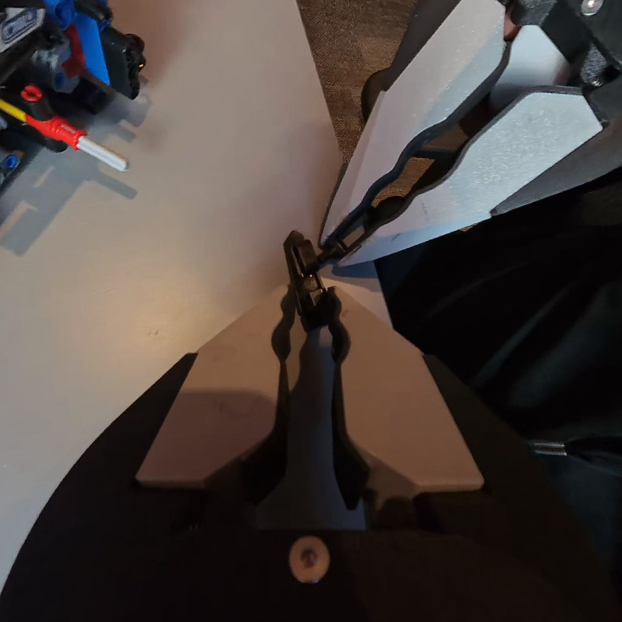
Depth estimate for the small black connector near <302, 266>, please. About 15.4 centimeters.
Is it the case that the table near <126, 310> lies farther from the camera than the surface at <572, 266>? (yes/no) No.
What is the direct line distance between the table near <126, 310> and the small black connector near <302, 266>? About 7.3 centimeters.
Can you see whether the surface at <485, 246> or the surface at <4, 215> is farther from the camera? The surface at <485, 246>.
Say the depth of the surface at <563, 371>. About 20.0 centimeters.
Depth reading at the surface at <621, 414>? About 17.8 centimeters.
